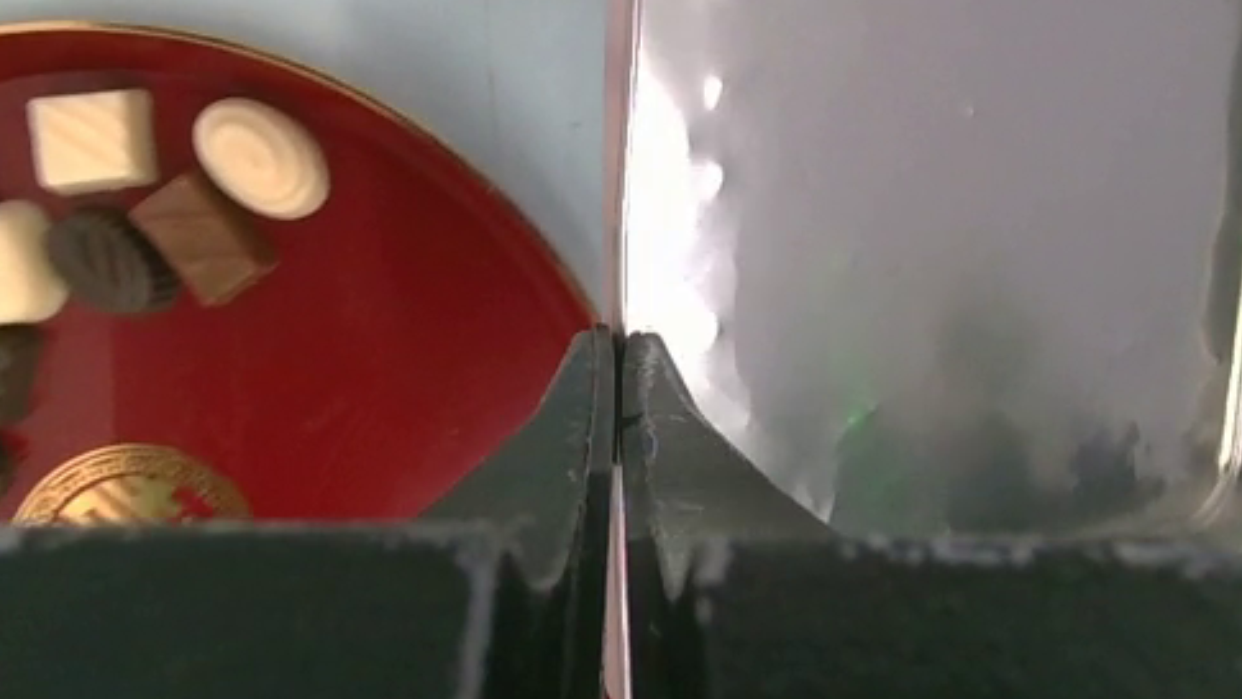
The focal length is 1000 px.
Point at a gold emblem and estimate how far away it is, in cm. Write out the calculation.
Position in the image: (126, 495)
Edges: (39, 483), (231, 483)
Apparent size = 231 - 39 = 192 px
Physical size ~ 5.3 cm
Distance = focal length * physical size / apparent size = 1000 * 5.3 / 192 = 27.6 cm
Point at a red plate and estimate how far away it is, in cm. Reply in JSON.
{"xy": [441, 357], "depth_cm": 28.9}
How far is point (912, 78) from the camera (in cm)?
20.6
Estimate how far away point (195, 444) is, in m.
0.284
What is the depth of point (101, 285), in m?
0.264
